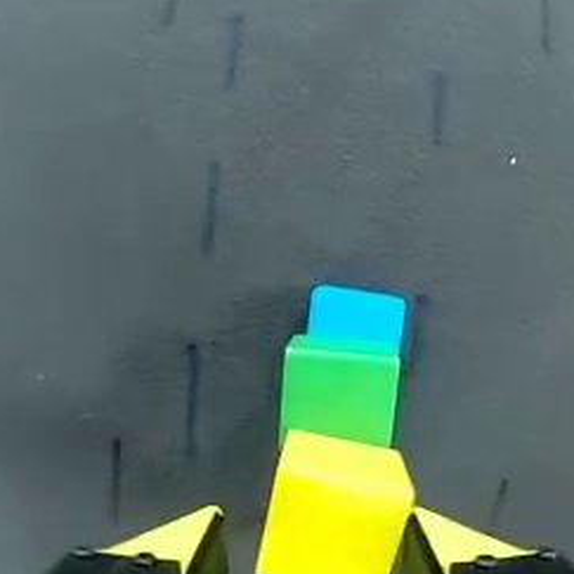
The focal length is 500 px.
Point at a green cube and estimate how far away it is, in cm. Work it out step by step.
Pixel: (341, 386)
Opposite edges: (284, 389), (398, 392)
Span in pixels = sqrt((398 - 284)^2 + (392 - 389)^2) = 114 px
Physical span: about 3.0 cm
Distance from the camera = focal length * physical span / span in pixels = 500 * 3.0 / 114 = 13.2 cm
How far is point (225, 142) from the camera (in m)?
0.18
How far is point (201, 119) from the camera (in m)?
0.18
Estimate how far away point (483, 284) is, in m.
0.18
